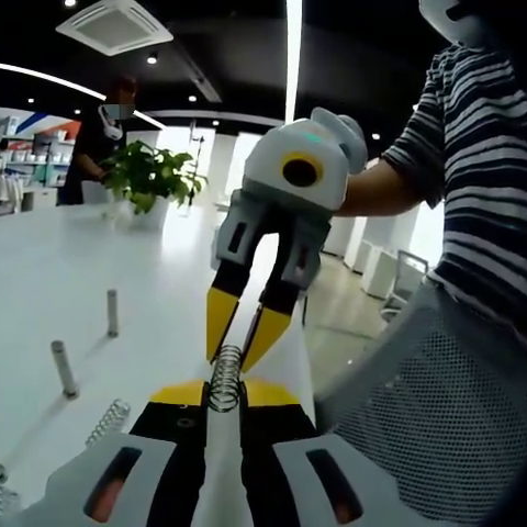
(1) What does the spring at (224, 392) measure across? Answer in cm. Tell me briefly.
Solution: About 1.5 centimeters, judging by the image.
(2) Estimate the true distance between the bare metal pin at (70, 390) and the spring at (224, 392). Answer in cm. Tell me briefly.
Solution: Close to 14.4 centimeters.
